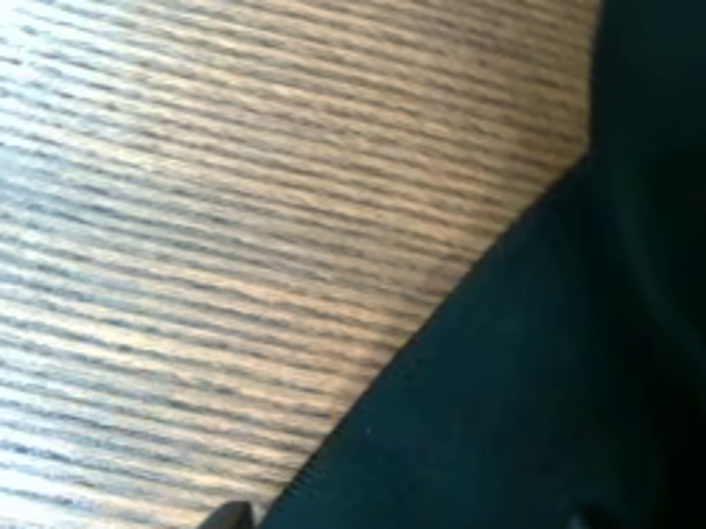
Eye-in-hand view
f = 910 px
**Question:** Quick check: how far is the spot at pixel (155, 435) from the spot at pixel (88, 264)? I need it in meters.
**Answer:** Close to 0.026m.

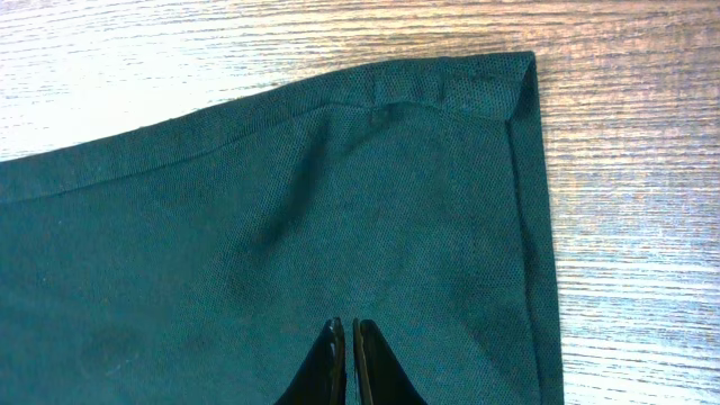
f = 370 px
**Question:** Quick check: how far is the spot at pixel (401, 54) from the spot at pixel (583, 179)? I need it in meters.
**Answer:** Close to 0.075m.

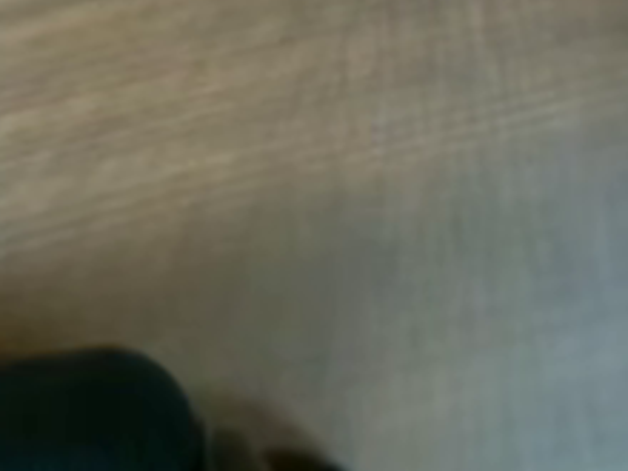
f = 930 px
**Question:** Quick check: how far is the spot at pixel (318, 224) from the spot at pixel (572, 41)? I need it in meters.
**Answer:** Close to 0.056m.

